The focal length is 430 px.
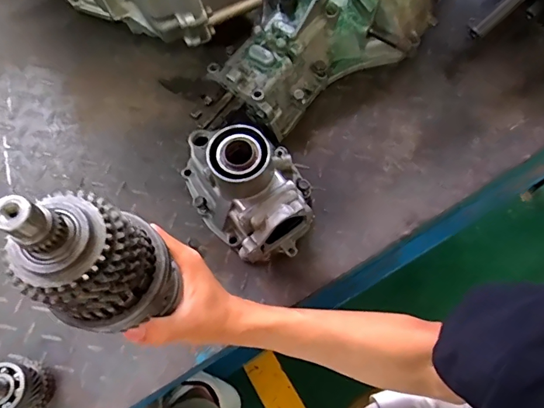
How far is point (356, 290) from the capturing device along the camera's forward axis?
1.04 metres

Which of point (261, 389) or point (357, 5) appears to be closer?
point (357, 5)

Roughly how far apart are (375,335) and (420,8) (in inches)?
18.27

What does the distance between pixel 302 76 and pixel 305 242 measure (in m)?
0.24

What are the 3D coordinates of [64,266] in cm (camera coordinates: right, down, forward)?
(-10.9, 3.3, 23.9)

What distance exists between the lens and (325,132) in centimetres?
61.2

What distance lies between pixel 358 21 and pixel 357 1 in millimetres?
26

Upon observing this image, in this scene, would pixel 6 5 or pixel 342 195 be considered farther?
pixel 6 5

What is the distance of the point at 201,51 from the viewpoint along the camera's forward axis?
2.212ft

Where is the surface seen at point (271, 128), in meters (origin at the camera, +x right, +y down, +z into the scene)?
(0.000, -0.100, 0.575)

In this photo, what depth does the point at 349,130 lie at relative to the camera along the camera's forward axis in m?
0.61

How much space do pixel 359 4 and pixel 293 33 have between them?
0.324 feet

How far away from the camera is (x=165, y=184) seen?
0.60 meters

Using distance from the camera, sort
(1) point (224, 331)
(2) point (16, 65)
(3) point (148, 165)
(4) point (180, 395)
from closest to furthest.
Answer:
1. (1) point (224, 331)
2. (3) point (148, 165)
3. (2) point (16, 65)
4. (4) point (180, 395)

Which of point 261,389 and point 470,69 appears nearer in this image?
point 470,69

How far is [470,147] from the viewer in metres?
0.57

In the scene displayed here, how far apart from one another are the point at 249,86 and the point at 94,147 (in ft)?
0.79

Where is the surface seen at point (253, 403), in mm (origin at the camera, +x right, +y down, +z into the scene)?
(-47, 514, 1127)

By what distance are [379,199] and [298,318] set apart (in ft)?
0.67

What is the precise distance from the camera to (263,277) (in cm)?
53.5

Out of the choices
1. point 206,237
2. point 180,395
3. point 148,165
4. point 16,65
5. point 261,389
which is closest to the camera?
point 206,237

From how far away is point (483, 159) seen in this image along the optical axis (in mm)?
562

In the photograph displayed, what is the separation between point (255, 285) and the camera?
1.735ft
